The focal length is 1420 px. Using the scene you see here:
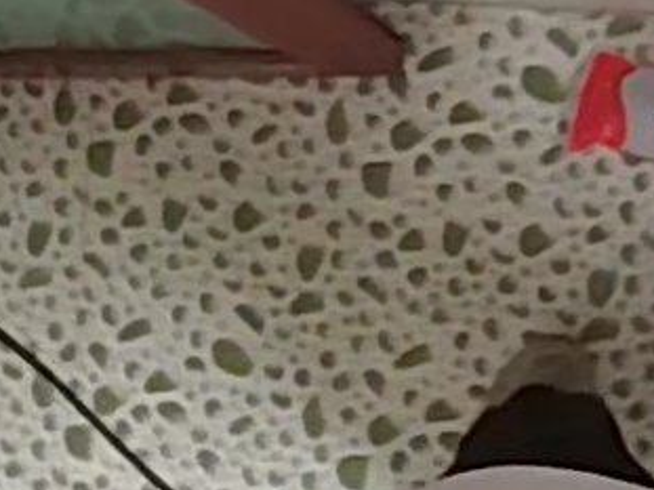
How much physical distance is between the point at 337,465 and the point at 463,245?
256 mm

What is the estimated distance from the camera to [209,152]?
1.442 meters

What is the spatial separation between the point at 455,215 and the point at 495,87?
12.9cm

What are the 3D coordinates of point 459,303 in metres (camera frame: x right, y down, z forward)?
(0.129, 0.057, 1.374)

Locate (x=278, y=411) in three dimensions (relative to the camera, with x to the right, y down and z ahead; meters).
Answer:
(-0.048, 0.167, 1.432)

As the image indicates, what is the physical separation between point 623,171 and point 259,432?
0.446 metres

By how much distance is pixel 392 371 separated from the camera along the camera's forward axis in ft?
4.585

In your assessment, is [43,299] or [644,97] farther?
[43,299]

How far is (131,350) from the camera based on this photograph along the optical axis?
57.65 inches

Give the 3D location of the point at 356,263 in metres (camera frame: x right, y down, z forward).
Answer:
(0.029, 0.019, 1.409)

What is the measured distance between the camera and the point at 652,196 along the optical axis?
4.367 feet

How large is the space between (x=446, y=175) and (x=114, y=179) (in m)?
0.342

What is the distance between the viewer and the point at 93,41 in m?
1.471

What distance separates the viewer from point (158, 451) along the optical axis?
4.775 feet

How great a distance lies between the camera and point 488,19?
1.365m

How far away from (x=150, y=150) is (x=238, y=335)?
0.679 feet

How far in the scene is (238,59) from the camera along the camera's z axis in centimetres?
143.6

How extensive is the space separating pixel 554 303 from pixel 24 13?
60.7cm

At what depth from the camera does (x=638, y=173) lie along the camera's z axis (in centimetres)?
133.3
